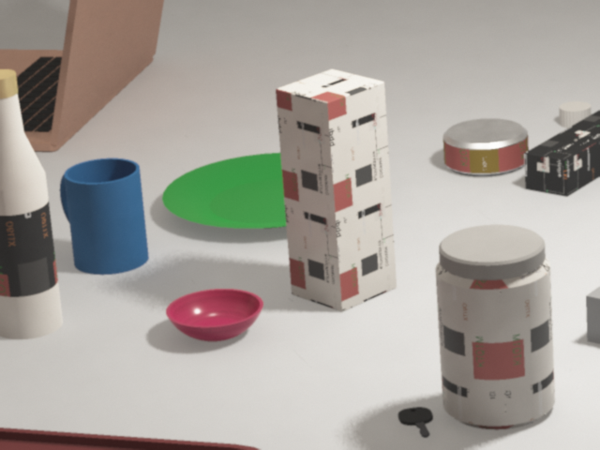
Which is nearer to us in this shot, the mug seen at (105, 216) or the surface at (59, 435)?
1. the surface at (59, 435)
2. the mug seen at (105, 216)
1
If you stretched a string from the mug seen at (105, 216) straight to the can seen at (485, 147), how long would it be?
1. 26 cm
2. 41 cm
2
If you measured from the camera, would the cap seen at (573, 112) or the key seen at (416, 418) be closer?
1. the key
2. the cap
1
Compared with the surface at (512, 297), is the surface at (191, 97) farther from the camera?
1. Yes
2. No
1
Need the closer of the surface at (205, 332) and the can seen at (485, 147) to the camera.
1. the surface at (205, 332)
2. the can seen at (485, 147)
1
